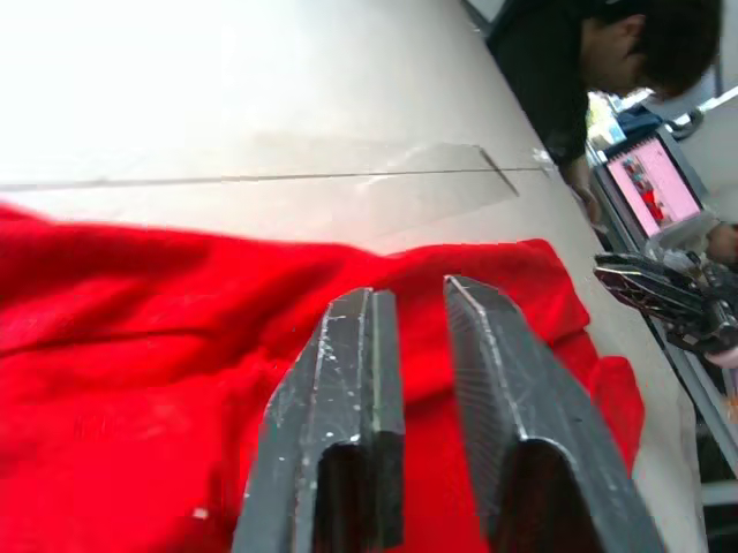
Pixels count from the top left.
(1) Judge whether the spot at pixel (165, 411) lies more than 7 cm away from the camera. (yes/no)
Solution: yes
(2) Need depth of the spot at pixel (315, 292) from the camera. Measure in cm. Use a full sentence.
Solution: The spot at pixel (315, 292) appears at a camera distance of 16.3 cm.
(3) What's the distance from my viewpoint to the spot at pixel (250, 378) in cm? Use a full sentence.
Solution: Looking through the camera, the spot at pixel (250, 378) is about 12.8 cm away.
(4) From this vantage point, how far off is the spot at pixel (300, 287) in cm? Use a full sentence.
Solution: Seen from the camera, the spot at pixel (300, 287) lies at a depth of 15.8 cm.
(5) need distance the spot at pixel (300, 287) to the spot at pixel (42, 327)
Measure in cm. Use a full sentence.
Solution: The spot at pixel (42, 327) lies at a distance from the spot at pixel (300, 287) of about 7.6 cm.
